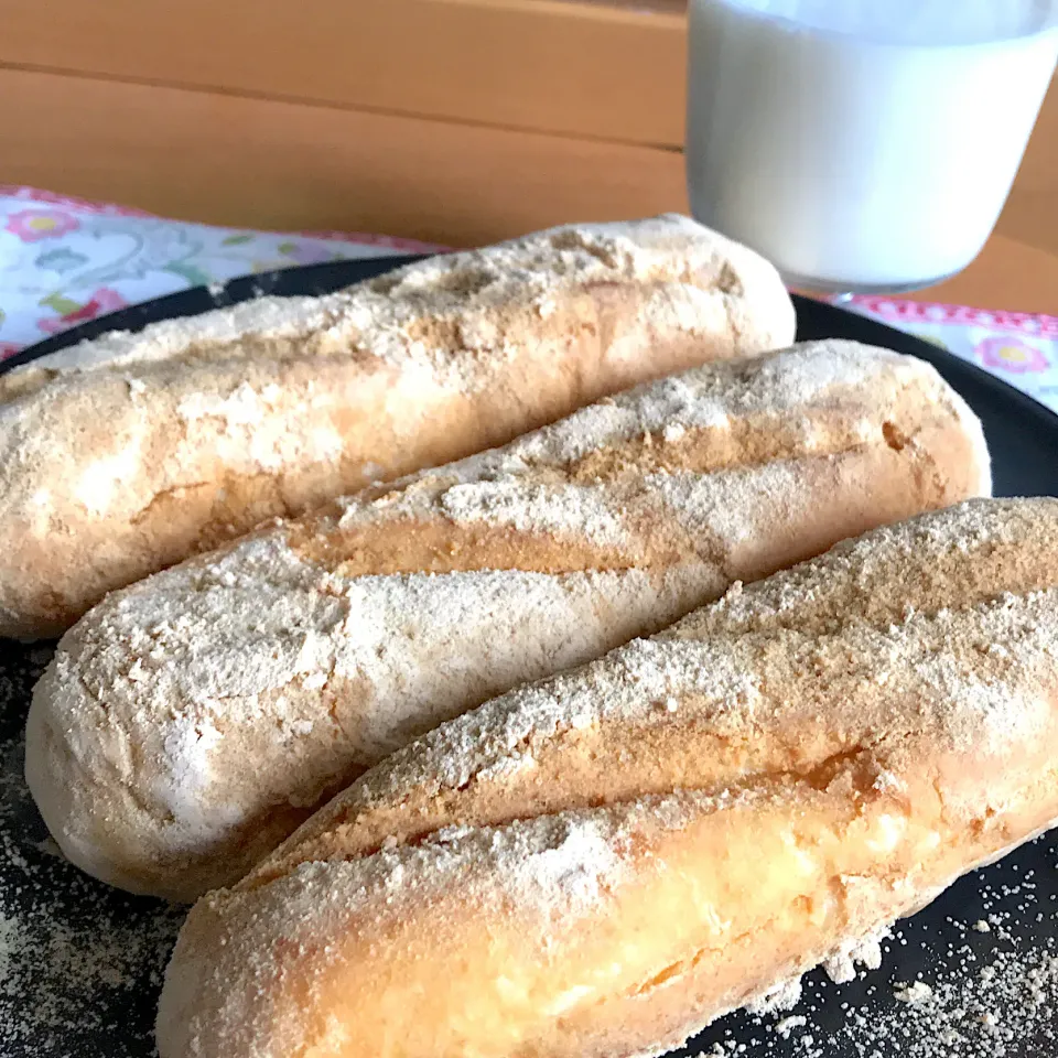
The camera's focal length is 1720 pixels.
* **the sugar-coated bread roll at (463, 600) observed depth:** 273 mm
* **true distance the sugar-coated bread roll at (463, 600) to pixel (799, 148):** 141 mm
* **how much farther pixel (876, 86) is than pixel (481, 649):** 70 mm
